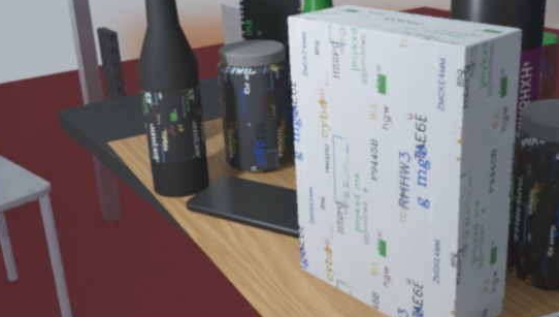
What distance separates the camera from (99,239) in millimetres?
2629

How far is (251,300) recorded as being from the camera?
0.537m

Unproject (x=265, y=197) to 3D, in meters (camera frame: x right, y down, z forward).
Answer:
(-0.014, 0.039, 0.688)

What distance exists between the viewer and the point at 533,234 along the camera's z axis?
50.5 cm

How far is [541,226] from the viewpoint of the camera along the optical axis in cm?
49.8

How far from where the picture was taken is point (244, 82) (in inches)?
28.38

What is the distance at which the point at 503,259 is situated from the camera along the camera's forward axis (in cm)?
48.0

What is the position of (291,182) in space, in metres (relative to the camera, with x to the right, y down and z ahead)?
(0.013, 0.026, 0.739)

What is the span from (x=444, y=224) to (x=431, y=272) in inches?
1.59

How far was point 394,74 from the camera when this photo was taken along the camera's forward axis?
1.411ft

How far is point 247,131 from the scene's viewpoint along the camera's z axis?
0.743 m

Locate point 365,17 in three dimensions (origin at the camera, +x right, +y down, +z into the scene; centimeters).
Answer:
(6.2, -10.2, 47.9)

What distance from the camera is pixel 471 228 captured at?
1.440 ft
